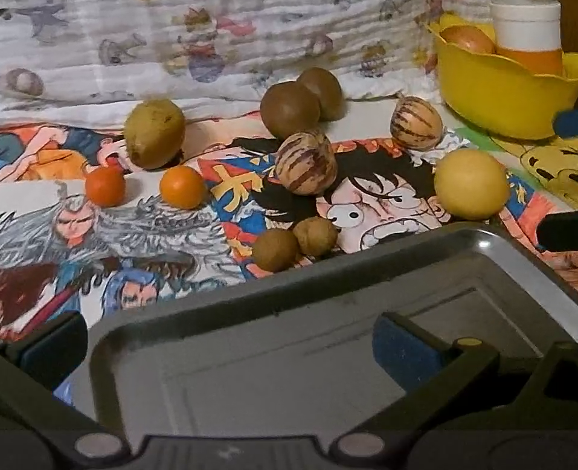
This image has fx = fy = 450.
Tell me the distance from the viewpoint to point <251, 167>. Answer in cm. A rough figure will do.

39

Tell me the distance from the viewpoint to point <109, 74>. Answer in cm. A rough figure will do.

39

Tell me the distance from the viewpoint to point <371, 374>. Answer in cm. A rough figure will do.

24

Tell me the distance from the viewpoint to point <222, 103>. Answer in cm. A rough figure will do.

45

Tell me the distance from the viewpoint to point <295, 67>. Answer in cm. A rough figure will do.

47

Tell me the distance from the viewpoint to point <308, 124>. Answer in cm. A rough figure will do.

42

